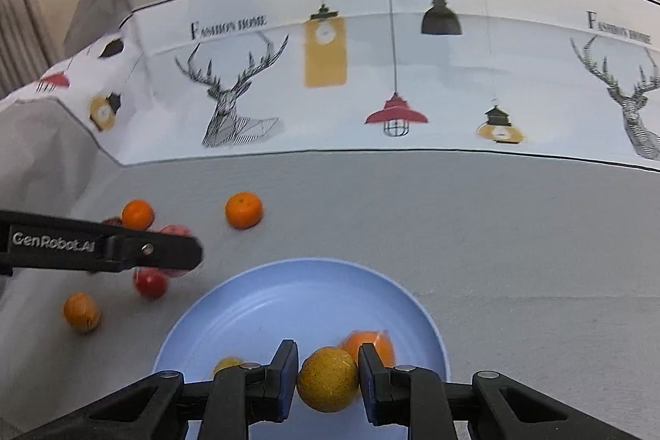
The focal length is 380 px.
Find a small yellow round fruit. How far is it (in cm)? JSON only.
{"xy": [327, 382], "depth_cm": 12.3}
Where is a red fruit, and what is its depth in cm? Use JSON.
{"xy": [149, 281], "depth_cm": 31.7}
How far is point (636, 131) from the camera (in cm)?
38.8
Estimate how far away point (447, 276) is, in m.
0.30
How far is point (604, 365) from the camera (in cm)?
21.8
